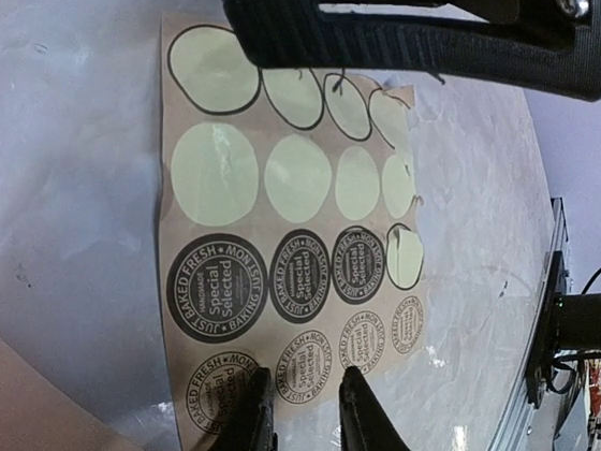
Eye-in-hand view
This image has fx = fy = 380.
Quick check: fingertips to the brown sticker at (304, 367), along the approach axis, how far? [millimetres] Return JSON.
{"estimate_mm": 11}

